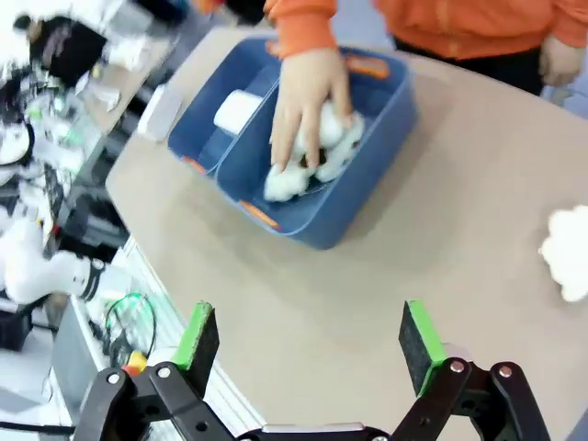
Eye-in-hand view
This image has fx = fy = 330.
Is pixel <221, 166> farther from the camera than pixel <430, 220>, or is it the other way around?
pixel <221, 166>

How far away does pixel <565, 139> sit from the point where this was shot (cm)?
It's about 32.5 centimeters away.

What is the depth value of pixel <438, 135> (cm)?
It's 42.6 centimeters away.

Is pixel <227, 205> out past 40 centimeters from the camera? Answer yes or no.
Yes.

